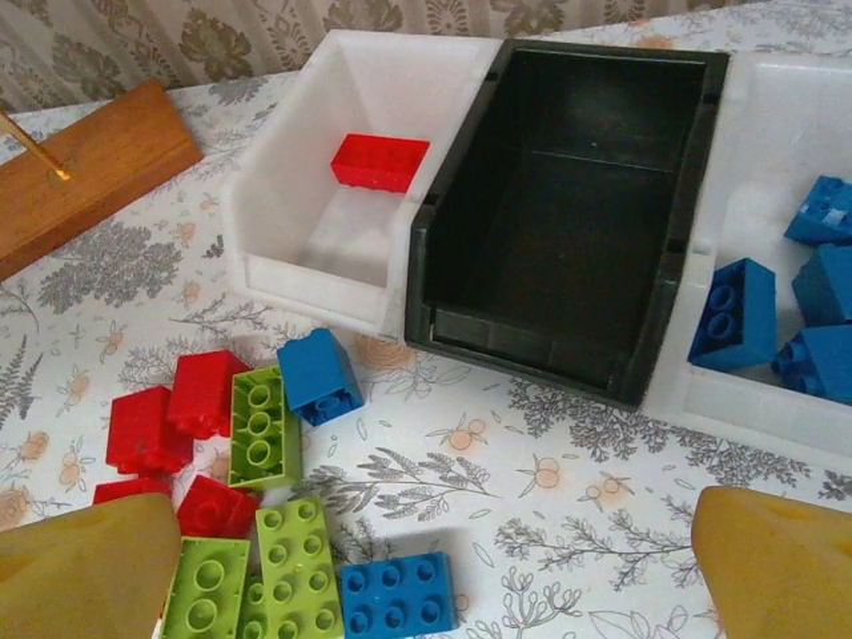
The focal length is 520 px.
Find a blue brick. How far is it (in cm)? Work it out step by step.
Position in the image: (394, 598)
Endpoints: (343, 605), (451, 590)
Size in pixels = √((451 - 343)² + (605 - 590)²) = 109 px
Physical size ≈ 4.9 cm
Depth = focal length · physical size / size in pixels = 520 · 4.9 / 109 = 23.4 cm
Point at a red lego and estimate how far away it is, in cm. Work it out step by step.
Position in the image: (200, 409)
Endpoints: (192, 434), (218, 350)
Size in pixels = √((218 - 192)² + (434 - 350)²) = 88 px
Physical size ≈ 4.9 cm
Depth = focal length · physical size / size in pixels = 520 · 4.9 / 88 = 29.0 cm
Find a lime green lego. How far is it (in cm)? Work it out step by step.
Position in the image: (300, 586)
Endpoints: (262, 573), (332, 566)
Size in pixels = √((332 - 262)² + (573 - 566)²) = 70 px
Physical size ≈ 3.2 cm
Depth = focal length · physical size / size in pixels = 520 · 3.2 / 70 = 23.8 cm
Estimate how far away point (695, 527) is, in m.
0.095
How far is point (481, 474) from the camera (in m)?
0.264
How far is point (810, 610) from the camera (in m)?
0.067
